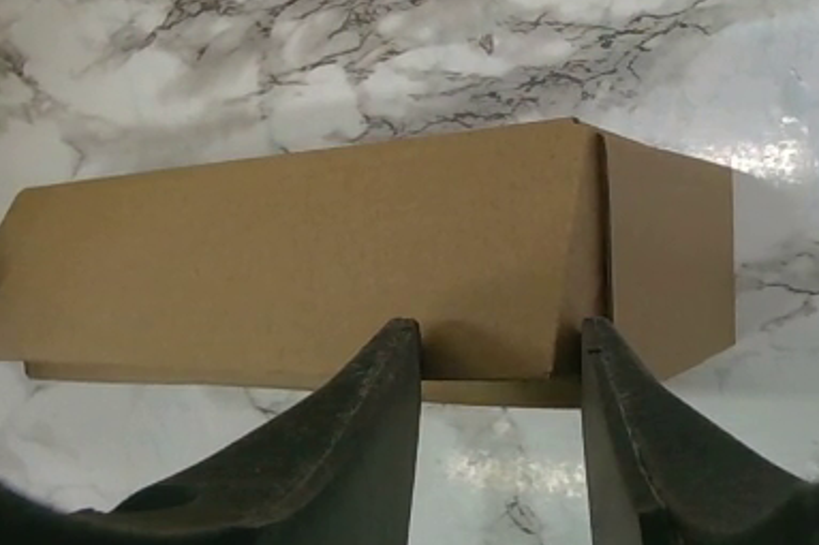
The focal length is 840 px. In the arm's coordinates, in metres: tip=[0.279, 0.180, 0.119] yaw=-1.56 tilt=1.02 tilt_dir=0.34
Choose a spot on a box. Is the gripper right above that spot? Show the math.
Box: at (317, 248)
Spot straight below the gripper: (501, 341)
Gap right in the image ~ -0.043 m
Gap up in the image ~ 0.018 m
Image right, in the arm's axes = (cos(yaw), sin(yaw)) = (cos(-1.56), sin(-1.56)) = (0.011, -1.000)
Image up, in the arm's axes = (-sin(yaw), cos(yaw)) = (1.000, 0.011)
Move = gap right * image right + gap up * image up = -0.043 * (0.011, -1.000) + 0.018 * (1.000, 0.011) = (0.018, 0.043) m
New position = tip + move = (0.279, 0.180) + (0.018, 0.043) = (0.297, 0.223) m
Length of the move = sqrt(0.018**2 + 0.043**2) = 0.047 m
Lined up (within 0.02 m)? 0.047 >= 0.02, so no
